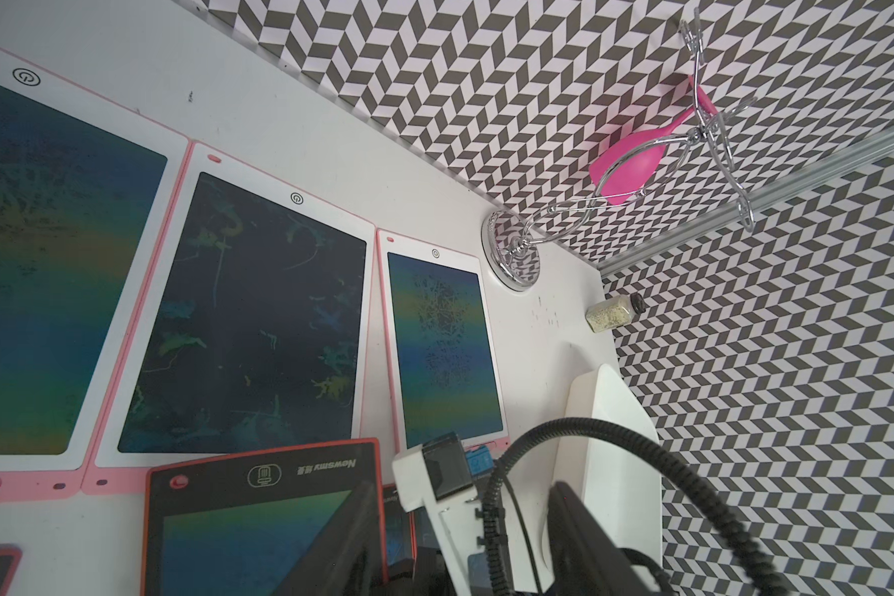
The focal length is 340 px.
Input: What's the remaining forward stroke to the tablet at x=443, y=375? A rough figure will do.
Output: 0.31m forward.
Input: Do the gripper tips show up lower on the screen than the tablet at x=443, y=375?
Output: Yes.
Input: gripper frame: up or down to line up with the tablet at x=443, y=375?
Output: Down.
